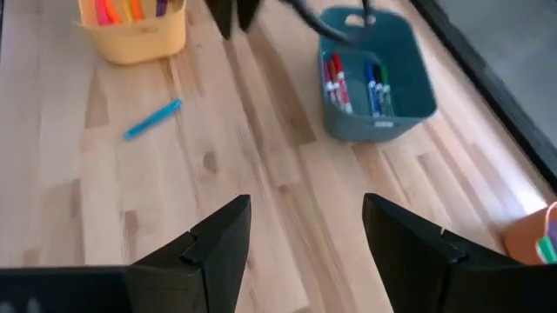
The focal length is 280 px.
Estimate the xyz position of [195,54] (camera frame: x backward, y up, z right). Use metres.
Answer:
(-0.455, 0.165, -0.143)

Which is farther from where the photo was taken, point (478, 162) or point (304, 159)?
point (478, 162)

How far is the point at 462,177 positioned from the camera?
0.413m

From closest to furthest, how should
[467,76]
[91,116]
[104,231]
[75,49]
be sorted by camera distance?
[104,231], [91,116], [75,49], [467,76]

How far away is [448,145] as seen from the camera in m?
0.436

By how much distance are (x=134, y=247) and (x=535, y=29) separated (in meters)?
2.927

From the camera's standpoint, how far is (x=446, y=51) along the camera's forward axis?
0.533 metres

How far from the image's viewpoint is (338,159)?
40.1cm

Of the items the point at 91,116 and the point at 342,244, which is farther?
the point at 91,116

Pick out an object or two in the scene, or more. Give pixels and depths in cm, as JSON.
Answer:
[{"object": "teal bin", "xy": [374, 69], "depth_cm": 47.6}]

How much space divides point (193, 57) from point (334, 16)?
0.759ft

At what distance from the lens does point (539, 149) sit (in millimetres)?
439

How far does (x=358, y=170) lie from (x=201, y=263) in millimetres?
359

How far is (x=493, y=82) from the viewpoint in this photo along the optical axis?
491 millimetres

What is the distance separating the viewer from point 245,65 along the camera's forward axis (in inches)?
17.99

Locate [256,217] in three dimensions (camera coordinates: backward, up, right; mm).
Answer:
(-351, -76, -34)

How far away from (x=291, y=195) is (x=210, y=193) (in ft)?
0.344

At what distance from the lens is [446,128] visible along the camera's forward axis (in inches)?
17.75
